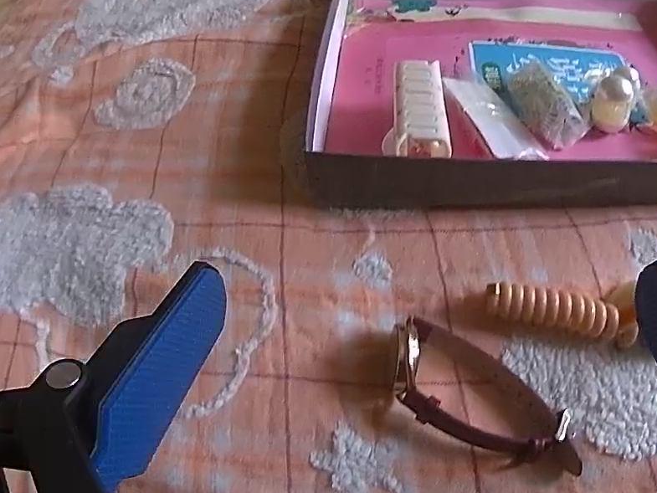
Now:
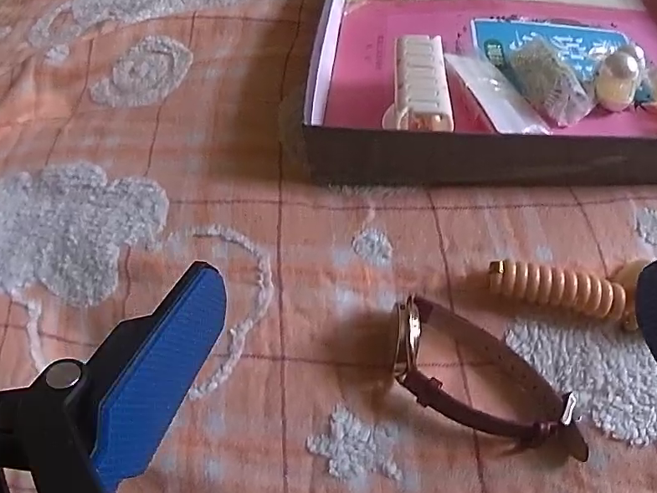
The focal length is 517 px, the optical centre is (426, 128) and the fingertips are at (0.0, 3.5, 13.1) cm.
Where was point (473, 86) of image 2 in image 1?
[471, 111]
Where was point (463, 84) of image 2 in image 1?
[461, 108]
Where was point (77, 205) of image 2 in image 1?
[83, 226]
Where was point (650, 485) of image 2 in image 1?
out of view
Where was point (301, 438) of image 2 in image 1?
[305, 453]
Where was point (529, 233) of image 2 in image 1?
[525, 255]
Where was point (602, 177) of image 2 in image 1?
[596, 198]
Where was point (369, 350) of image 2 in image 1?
[370, 369]
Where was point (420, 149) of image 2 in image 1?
[419, 173]
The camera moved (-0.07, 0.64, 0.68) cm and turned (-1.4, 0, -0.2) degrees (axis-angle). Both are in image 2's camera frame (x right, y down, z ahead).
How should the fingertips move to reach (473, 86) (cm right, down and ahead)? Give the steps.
Same point in image 1: (471, 111)
Lens distortion: small
Corrected for the turn = (471, 111) rotated by (1.4, 0, 0.2) degrees = (471, 98)
Disparity in y = 98 − 86 = 12 px
Pixels from centre = 98 − 128 = -30 px
Depth = (focal length × move down − pixels from centre × move ahead) / disparity = (517 × 0.64 − (-30) × 0.68) / 12 = (330.88 − (-20.4)) / 12 = 351.28 / 12 = 29.3 cm
Right of the camera = (x − centre x) × depth / focal length = (473 − 426) × 29.3 / 517 = 2.7 cm
Down from the camera = (y − centre y) × depth / focal length = (86 − 128) × 29.3 / 517 = -2.4 cm
Offset = (right, down, depth) − fingertips = (2.7, -2.4, 29.3) − (0.0, 3.5, 13.1) = (2.7, -5.9, 16.2) cm
Is that point where the fingertips would close? no
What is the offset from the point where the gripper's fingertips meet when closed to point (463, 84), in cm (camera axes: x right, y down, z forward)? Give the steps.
Same point in image 1: (461, 108)
Lens distortion: too large to triangulate
Estimated depth ≈ 28.9 cm
Right of the camera = (x − centre x) × depth / focal length = (463 − 426) × 28.9 / 517 = 2.1 cm
Down from the camera = (y − centre y) × depth / focal length = (84 − 128) × 28.9 / 517 = -2.5 cm
Offset = (right, down, depth) − fingertips = (2.1, -2.5, 28.9) − (0.0, 3.5, 13.1) = (2.1, -6.0, 15.8) cm
Is that point where the fingertips would close? no
